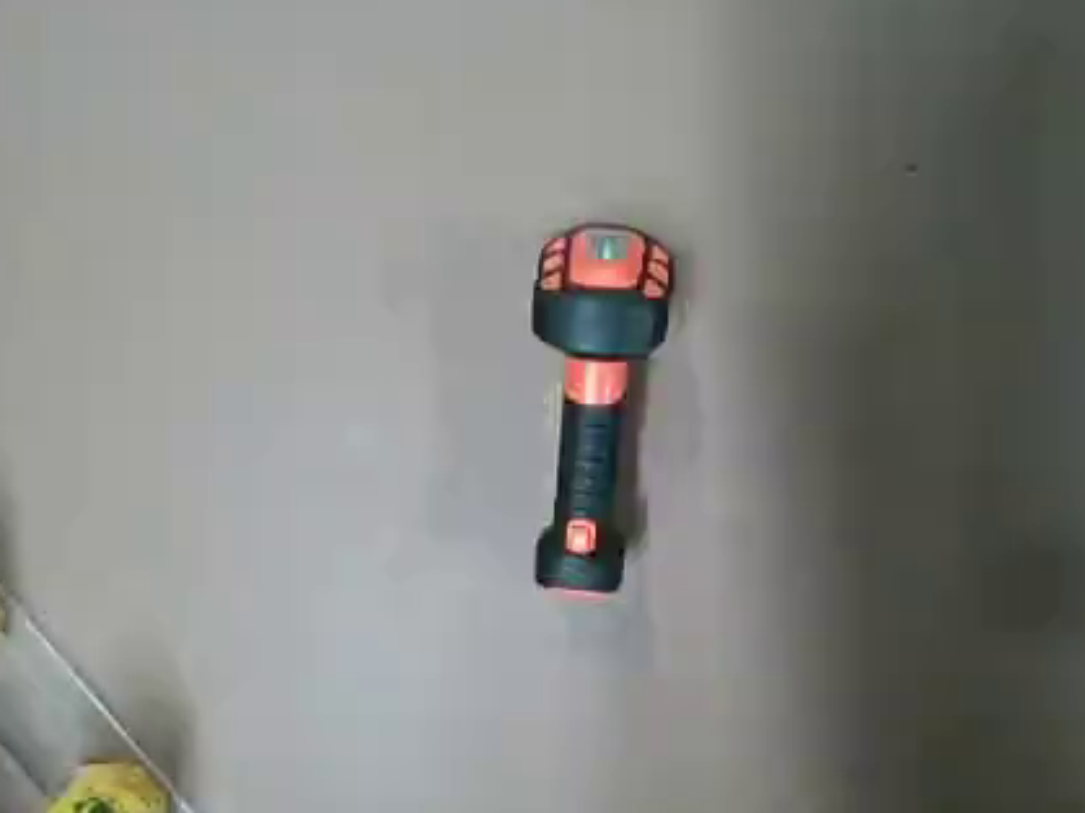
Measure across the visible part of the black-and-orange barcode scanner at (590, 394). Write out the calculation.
Physical size ≈ 19.1 cm
Opposite edges: (569, 589), (609, 226)
Size in pixels = √((609 - 569)² + (589 - 226)²) = 365 px
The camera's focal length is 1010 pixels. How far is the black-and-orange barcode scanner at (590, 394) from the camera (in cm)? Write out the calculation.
Distance = focal length · physical size / size in pixels = 1010 · 19.1 / 365 = 52.9 cm
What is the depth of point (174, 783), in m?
0.639
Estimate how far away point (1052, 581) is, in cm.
58.7
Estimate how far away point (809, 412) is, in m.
0.578
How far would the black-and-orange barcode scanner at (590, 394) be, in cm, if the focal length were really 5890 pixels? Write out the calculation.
Distance = focal length · physical size / size in pixels = 5890 · 19.1 / 365 = 308.2 cm
